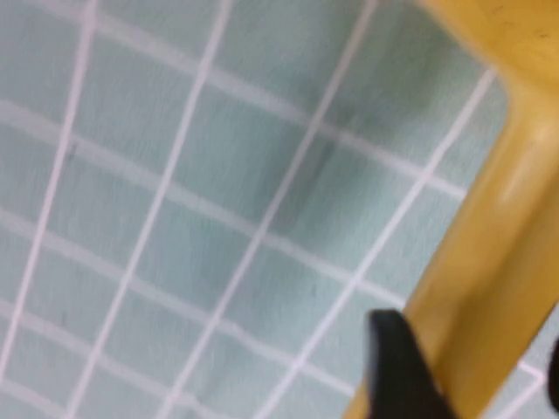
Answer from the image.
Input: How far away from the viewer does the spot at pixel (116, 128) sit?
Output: about 22.6 centimeters
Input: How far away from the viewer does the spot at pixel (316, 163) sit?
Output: about 21.2 centimeters
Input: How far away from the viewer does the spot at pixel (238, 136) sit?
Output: about 21.5 centimeters
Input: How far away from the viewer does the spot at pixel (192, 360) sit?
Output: about 27.6 centimeters
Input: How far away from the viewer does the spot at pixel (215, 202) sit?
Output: about 23.1 centimeters
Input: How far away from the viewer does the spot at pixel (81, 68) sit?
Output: about 21.8 centimeters
